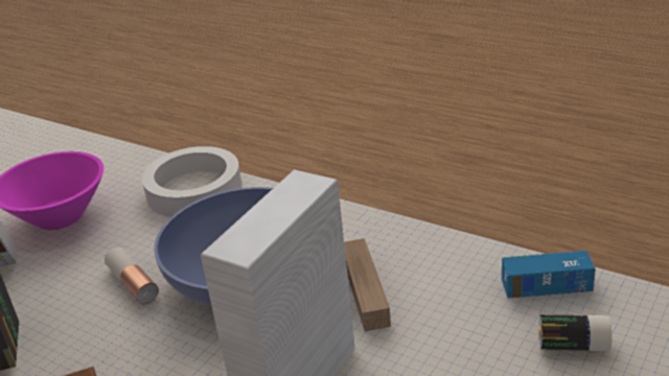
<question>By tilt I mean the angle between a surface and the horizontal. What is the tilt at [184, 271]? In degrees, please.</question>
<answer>36</answer>
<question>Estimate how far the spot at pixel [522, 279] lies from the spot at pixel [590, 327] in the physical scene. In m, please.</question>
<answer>0.08</answer>
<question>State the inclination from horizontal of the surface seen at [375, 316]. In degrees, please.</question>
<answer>90</answer>
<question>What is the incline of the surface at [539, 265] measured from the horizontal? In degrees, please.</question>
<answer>0</answer>
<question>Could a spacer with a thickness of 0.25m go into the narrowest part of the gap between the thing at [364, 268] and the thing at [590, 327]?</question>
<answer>No</answer>
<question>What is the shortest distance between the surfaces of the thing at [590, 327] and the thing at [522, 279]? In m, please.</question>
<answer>0.04</answer>
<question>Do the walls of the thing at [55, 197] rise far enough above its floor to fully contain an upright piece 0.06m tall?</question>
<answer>No</answer>
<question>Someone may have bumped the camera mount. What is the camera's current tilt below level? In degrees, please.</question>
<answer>32</answer>
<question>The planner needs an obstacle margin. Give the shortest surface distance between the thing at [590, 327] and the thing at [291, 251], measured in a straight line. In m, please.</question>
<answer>0.14</answer>
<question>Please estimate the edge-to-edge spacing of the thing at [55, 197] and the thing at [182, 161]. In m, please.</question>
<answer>0.04</answer>
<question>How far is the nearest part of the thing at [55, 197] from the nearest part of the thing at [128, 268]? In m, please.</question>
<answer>0.07</answer>
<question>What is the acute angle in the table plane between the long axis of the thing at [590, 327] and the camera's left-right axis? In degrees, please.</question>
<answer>7</answer>
